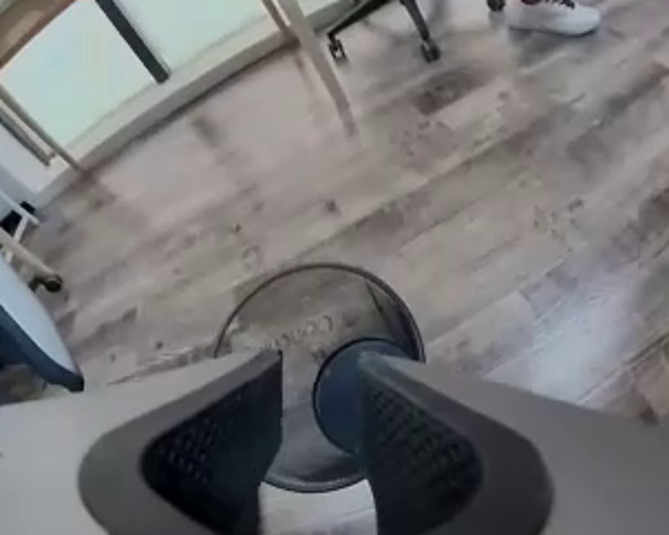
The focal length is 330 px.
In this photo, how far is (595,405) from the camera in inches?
16.90

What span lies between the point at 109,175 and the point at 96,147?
0.23 meters

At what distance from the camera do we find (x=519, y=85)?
2.385 ft

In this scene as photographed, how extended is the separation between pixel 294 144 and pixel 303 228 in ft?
1.02

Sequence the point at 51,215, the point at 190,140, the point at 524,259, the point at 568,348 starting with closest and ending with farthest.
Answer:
the point at 568,348 < the point at 524,259 < the point at 190,140 < the point at 51,215

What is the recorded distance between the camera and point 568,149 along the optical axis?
0.61 metres

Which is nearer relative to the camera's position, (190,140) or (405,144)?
(405,144)

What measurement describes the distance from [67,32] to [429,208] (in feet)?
6.05

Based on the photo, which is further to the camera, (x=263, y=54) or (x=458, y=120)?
(x=263, y=54)

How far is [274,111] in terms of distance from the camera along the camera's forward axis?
1049 millimetres

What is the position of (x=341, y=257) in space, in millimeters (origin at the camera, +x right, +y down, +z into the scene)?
(14, -20, 701)

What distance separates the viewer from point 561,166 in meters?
0.60

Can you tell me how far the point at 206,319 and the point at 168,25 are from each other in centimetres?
150.6

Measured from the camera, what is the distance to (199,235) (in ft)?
2.91

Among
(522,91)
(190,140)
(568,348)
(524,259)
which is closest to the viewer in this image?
(568,348)

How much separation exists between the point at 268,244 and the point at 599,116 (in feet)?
2.78

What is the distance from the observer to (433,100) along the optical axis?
809mm

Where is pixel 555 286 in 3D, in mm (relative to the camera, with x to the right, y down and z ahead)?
(376, 45, 522)

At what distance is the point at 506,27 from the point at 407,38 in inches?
13.79

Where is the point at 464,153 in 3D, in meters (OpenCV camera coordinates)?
(0.301, -0.251, 0.701)

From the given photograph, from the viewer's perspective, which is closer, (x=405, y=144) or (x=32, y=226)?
(x=405, y=144)

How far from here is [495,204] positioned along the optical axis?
624 mm

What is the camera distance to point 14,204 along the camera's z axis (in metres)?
1.32
